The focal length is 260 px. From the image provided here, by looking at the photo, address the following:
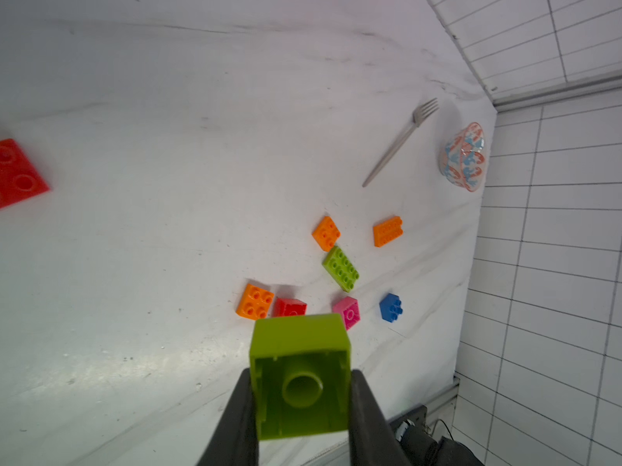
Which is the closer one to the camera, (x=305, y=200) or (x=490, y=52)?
(x=305, y=200)

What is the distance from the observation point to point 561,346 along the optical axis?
23.13 inches

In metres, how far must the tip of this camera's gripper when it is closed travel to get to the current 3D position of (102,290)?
0.192

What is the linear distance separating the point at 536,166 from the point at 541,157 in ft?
0.073

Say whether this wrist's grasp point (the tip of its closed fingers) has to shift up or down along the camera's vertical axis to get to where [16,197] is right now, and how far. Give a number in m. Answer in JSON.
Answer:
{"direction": "up", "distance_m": 0.072}

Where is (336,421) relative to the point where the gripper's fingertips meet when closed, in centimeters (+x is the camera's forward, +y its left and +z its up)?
(-0.8, -0.9, -0.8)

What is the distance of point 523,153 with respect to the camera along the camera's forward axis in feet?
2.287

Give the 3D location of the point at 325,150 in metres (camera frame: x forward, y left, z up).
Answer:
(0.335, -0.019, 0.098)

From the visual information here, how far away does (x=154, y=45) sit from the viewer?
0.677 feet

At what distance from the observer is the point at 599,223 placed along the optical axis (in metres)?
0.576

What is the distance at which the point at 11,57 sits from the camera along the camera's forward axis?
6.30 inches

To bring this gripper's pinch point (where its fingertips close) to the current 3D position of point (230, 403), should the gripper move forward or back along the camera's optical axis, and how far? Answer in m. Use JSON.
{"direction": "back", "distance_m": 0.018}

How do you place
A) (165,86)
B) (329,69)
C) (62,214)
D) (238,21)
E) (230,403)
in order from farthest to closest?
(329,69) → (238,21) → (165,86) → (62,214) → (230,403)

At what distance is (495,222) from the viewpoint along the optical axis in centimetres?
71.8

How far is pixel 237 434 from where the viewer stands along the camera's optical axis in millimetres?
67

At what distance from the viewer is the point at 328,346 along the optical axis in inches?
3.19

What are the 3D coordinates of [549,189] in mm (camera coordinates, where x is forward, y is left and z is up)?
(646, -582, 100)

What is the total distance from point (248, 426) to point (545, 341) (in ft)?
2.605

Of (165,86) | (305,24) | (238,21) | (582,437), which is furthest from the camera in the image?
(582,437)

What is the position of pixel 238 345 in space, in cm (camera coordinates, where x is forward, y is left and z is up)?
(28.2, 7.8, -11.4)

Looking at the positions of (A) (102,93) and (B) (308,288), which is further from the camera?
(B) (308,288)

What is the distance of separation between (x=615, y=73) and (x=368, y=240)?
667 mm

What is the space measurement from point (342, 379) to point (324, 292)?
276mm

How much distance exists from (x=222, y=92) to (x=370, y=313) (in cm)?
36.0

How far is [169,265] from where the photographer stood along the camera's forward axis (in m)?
0.229

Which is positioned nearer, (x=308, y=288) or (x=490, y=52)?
(x=308, y=288)

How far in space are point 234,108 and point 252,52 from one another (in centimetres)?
5.7
